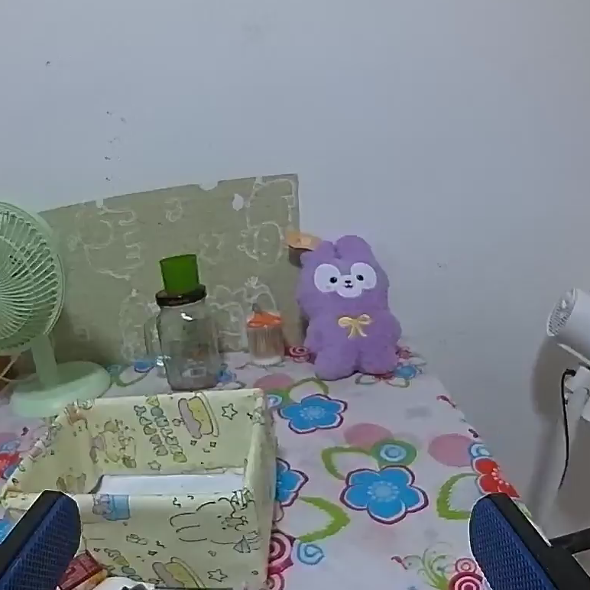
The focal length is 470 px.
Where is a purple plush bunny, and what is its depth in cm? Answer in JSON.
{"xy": [343, 284], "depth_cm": 65.9}
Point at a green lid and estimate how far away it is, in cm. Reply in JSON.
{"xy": [182, 277], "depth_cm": 61.9}
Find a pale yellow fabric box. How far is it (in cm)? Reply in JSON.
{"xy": [164, 539], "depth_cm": 30.4}
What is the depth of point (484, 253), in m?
0.743
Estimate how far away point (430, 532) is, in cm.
36.3
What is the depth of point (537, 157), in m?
0.677
